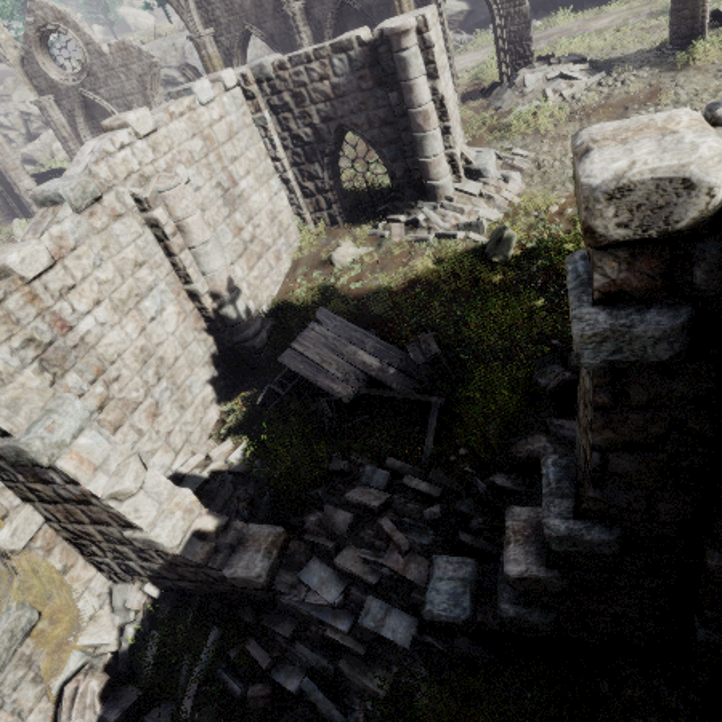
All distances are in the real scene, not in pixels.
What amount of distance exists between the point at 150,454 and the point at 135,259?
3.63m

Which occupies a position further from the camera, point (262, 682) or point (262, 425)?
point (262, 425)

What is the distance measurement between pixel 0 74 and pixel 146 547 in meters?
74.4

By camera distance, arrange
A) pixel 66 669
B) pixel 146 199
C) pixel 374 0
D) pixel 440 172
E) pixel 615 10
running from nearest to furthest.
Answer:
pixel 66 669 < pixel 146 199 < pixel 440 172 < pixel 374 0 < pixel 615 10

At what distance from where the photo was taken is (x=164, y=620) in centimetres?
880

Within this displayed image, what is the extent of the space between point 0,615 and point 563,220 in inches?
481

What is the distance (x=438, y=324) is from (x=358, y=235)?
4.67m

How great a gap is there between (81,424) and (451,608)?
5.37 meters

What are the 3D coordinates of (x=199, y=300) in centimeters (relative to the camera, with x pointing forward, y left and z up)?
(1096, 336, 131)

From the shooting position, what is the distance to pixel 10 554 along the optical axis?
25.3ft

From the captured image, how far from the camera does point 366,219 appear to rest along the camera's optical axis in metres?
14.6

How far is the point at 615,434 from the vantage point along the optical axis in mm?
3746

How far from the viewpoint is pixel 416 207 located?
13359mm

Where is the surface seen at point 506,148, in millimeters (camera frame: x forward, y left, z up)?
(14051, -4209, 6148)

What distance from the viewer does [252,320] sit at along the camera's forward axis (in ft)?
38.9

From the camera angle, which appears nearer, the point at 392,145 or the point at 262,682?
the point at 262,682

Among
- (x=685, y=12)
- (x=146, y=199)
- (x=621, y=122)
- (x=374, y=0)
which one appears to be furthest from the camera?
(x=374, y=0)

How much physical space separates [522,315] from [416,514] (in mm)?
4140

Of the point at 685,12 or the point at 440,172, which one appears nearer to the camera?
the point at 440,172

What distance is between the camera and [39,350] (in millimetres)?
8031

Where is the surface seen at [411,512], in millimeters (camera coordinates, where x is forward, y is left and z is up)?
(8108, -803, -2290)

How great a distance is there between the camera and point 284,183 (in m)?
14.2

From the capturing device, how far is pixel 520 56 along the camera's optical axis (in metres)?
15.7
